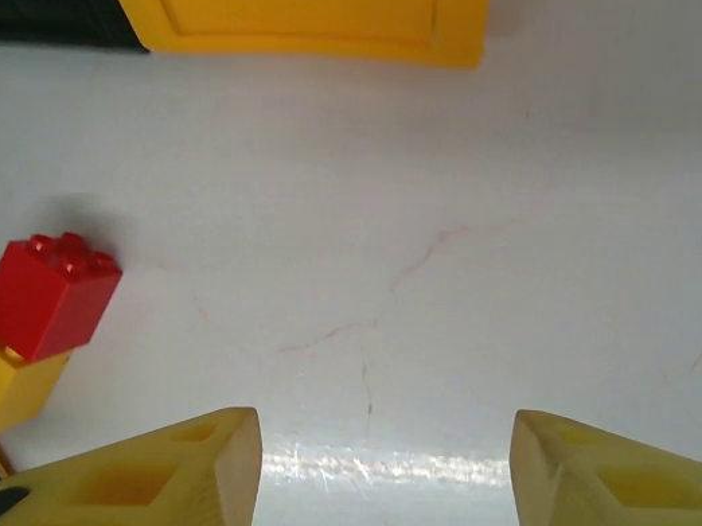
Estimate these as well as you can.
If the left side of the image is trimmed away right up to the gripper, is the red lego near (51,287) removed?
Yes
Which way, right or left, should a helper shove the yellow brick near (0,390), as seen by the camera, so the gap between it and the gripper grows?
Left
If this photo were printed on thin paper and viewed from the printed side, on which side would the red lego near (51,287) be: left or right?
Left
